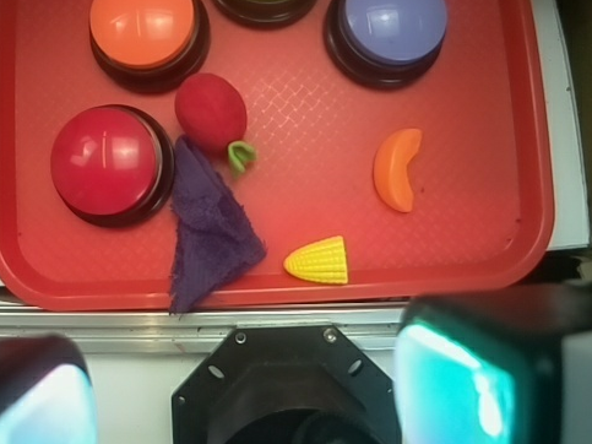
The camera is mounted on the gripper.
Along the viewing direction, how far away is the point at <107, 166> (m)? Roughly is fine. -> Approximately 0.25 metres.
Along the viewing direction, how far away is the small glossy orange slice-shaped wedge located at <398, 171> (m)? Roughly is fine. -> Approximately 0.29 metres.
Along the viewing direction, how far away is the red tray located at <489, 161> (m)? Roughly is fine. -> Approximately 0.32 metres.
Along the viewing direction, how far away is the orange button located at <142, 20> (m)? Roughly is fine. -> Approximately 0.25 metres.
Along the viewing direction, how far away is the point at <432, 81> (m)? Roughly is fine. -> Approximately 0.31 metres.
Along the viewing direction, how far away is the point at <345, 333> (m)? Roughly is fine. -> Approximately 0.29 metres.
